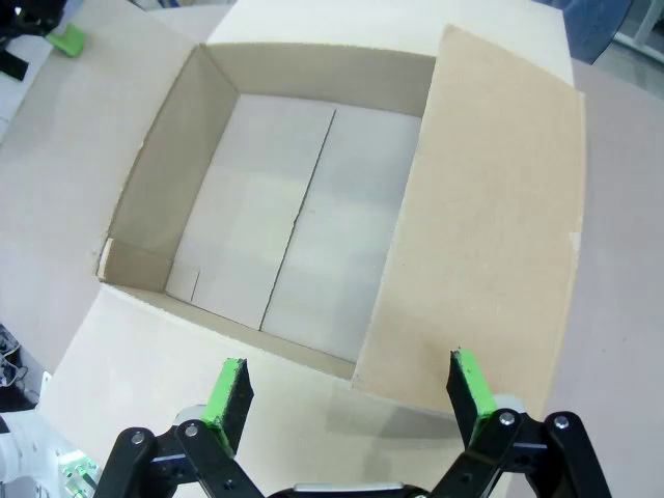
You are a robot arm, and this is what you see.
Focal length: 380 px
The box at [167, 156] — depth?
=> 33.2 cm
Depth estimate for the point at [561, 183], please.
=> 20.8 cm
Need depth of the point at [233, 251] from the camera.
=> 36.7 cm
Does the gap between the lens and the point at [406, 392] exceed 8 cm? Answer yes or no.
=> yes
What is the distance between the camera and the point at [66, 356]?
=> 24.8 cm
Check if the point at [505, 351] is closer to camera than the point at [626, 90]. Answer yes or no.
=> yes
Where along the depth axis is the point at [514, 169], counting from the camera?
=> 20.5 cm
